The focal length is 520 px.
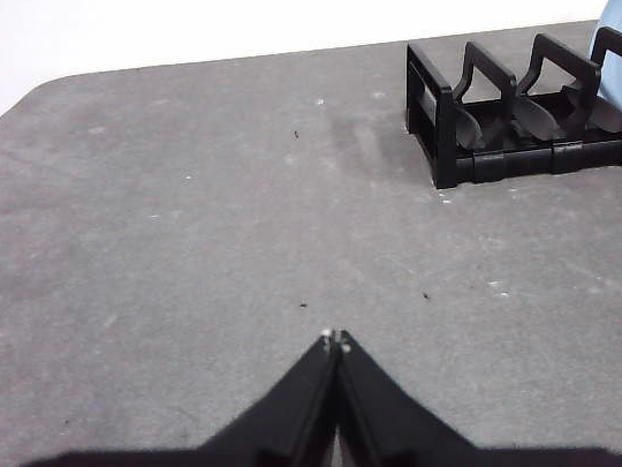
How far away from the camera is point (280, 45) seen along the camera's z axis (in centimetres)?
74.5

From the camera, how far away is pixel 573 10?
2.449 ft

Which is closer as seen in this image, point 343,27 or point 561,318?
point 561,318

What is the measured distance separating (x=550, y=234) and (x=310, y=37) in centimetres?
51.0

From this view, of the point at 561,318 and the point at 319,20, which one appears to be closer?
the point at 561,318

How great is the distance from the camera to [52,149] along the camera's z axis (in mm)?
538

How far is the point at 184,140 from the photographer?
0.526 meters

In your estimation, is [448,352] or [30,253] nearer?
[448,352]

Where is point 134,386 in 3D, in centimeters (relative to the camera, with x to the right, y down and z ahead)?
(-9.2, 8.0, 27.7)

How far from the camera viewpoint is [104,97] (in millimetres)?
656

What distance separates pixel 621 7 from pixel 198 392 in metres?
0.494

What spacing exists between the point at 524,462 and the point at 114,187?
452mm

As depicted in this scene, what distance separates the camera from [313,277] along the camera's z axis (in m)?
0.334

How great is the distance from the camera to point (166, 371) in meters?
0.283

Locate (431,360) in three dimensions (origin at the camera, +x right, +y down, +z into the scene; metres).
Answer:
(0.063, 0.066, 0.269)

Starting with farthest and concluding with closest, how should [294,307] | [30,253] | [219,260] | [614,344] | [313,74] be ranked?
1. [313,74]
2. [30,253]
3. [219,260]
4. [294,307]
5. [614,344]

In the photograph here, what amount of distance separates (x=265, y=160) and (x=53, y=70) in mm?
443

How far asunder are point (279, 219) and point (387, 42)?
45.1 cm

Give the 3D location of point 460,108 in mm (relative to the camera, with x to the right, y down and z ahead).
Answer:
(132, -110, 459)

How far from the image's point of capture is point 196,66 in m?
0.726

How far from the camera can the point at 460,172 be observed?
40.3cm

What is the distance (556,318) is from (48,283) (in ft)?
1.044

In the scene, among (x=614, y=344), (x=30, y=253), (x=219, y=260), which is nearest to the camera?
(x=614, y=344)
